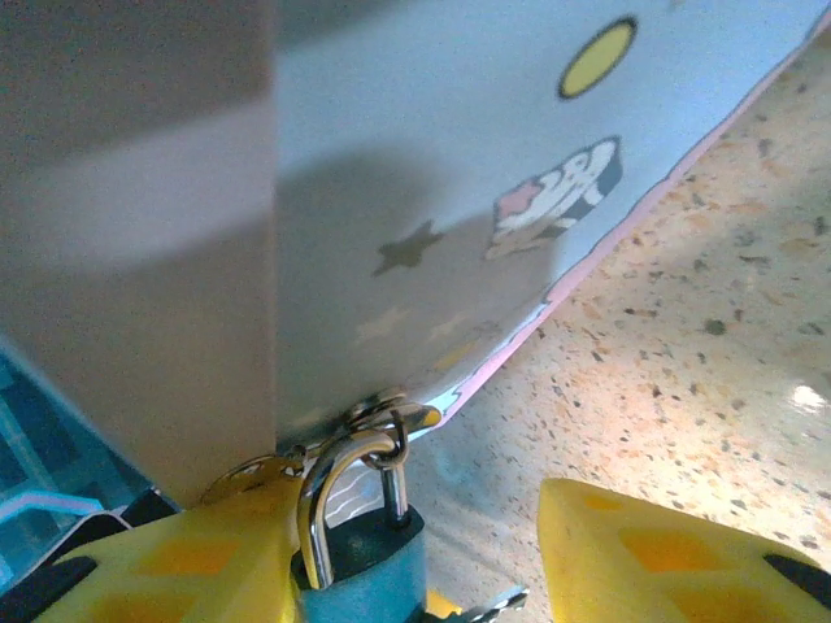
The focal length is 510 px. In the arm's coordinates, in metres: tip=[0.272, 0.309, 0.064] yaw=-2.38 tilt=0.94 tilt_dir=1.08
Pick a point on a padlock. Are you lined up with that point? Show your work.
Padlock: pixel (366, 574)
Going straight down, the gripper lands at: (609, 368)
Offset right in the image ≈ 0.003 m
Offset up in the image ≈ -0.003 m
Image right, in the arm's axes = (cos(yaw), sin(yaw)) = (cos(-2.38), sin(-2.38)) = (-0.724, -0.690)
Image up, in the arm's axes = (-sin(yaw), cos(yaw)) = (0.690, -0.724)
Move = offset right * image right + offset up * image up = 0.003 * (-0.724, -0.690) + (-0.003) * (0.690, -0.724) = (-0.004, 0.000) m
Target = tip + move = (0.272, 0.309) + (-0.004, 0.000) = (0.268, 0.309) m
Length of the move = sqrt((-0.004)^2 + 0.000^2) = 0.004 m
Lined up (within 0.02 m)? 0.004 < 0.02, so yes
